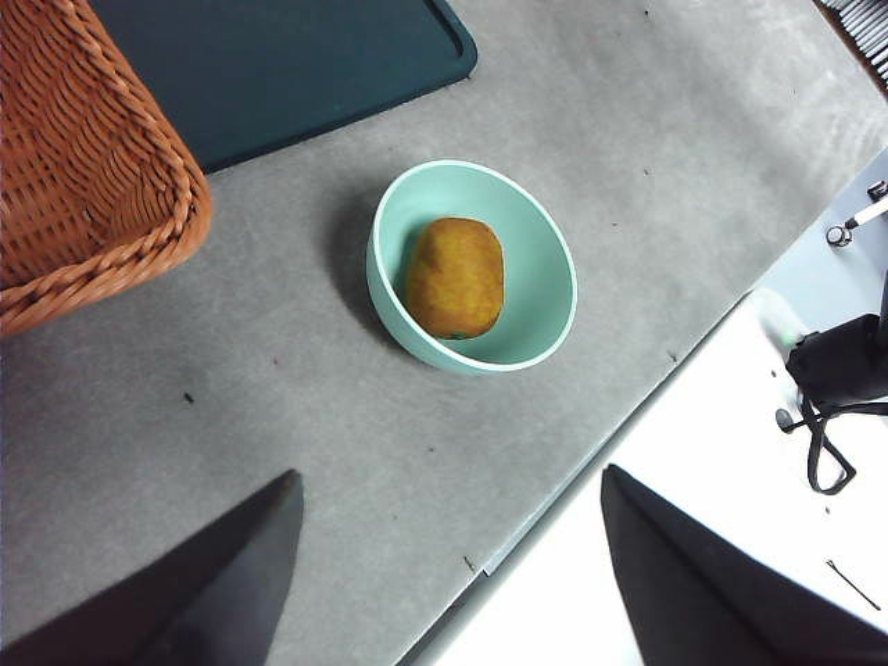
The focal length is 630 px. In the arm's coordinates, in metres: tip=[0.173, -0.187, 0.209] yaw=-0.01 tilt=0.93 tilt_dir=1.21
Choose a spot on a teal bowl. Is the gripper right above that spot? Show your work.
Teal bowl: at (534, 339)
Going straight down, the gripper lands at: (275, 588)
Error right in the picture ≈ 0.117 m
Error up in the picture ≈ 0.129 m
Picture right, in the arm's axes = (cos(yaw), sin(yaw)) = (cos(-0.01), sin(-0.01)) = (1.000, -0.010)
Picture up, in the arm's axes = (-sin(yaw), cos(yaw)) = (0.010, 1.000)
Move = error right × picture right + error up × picture up = 0.117 × (1.000, -0.010) + 0.129 × (0.010, 1.000) = (0.118, 0.128) m
Target = tip + move = (0.173, -0.187) + (0.118, 0.128) = (0.291, -0.059) m
Distance to move = √(0.118² + 0.128²) = 0.174 m
Lined up (within 0.02 m)? 0.174 ≥ 0.02, so no
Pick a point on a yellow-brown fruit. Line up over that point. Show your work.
Yellow-brown fruit: at (453, 275)
Going straight down, the gripper lands at: (275, 588)
Error right in the picture ≈ 0.062 m
Error up in the picture ≈ 0.151 m
Picture right, in the arm's axes = (cos(yaw), sin(yaw)) = (cos(-0.01), sin(-0.01)) = (1.000, -0.010)
Picture up, in the arm's axes = (-sin(yaw), cos(yaw)) = (0.010, 1.000)
Move = error right × picture right + error up × picture up = 0.062 × (1.000, -0.010) + 0.151 × (0.010, 1.000) = (0.064, 0.150) m
Target = tip + move = (0.173, -0.187) + (0.064, 0.150) = (0.237, -0.037) m
Distance to move = √(0.064² + 0.150²) = 0.163 m
Already lined up (within 0.02 m)? 0.163 ≥ 0.02, so no
